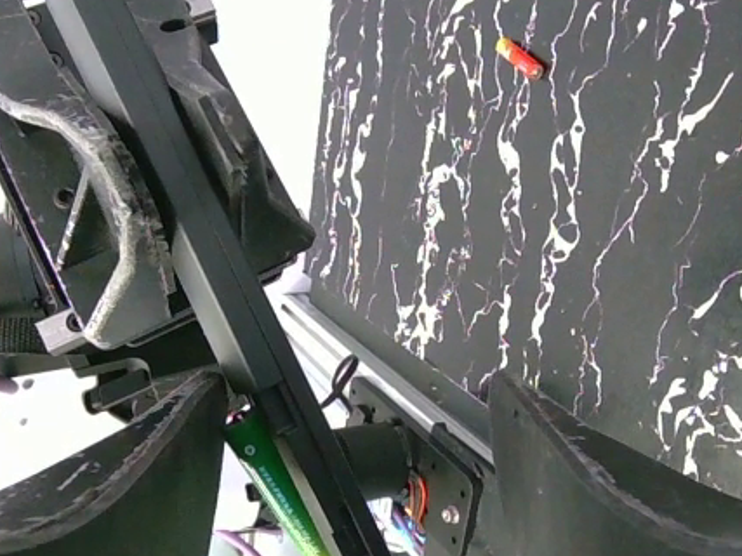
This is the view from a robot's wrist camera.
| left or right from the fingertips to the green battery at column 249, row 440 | Left |
